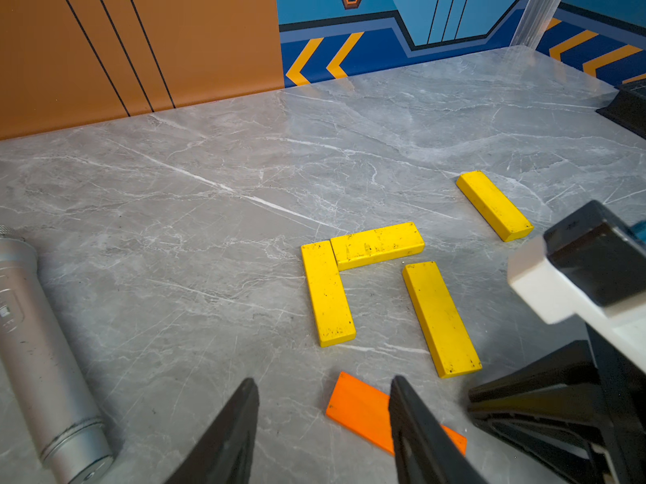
**How far would I have to move to get from the point at (144,423) to the point at (353,318) in a straight line in centimetres?**
approx 16.8cm

**How far would I have to move to get from the point at (322,460) to the point at (286,270) in a straight line in centimetres?**
approx 14.3cm

**How far would I have to move to get from the point at (453,21) to the point at (182,144) in a straight line in centimetres?**
approx 59.7cm

**Which one is deeper in the image, the point at (144,423) or the point at (610,63)?**
The point at (610,63) is farther.

**The point at (286,270) — depth in centimetres?**
Looks like 26.7cm.

**Compute the depth of the point at (453,21) in camera coordinates. Report lengths in centimetres.**
About 56.6cm from the camera.

